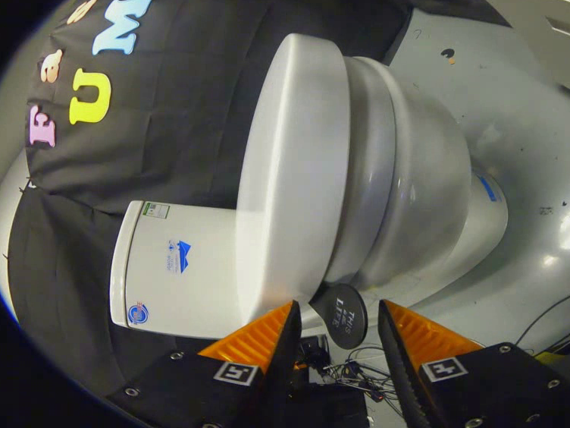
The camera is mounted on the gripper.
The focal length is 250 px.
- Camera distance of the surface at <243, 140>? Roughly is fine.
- About 1015 mm.
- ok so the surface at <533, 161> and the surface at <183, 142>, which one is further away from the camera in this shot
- The surface at <183, 142>.
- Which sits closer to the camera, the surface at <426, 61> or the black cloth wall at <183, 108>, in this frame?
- The surface at <426, 61>.
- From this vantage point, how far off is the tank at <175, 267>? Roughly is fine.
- About 468 mm.
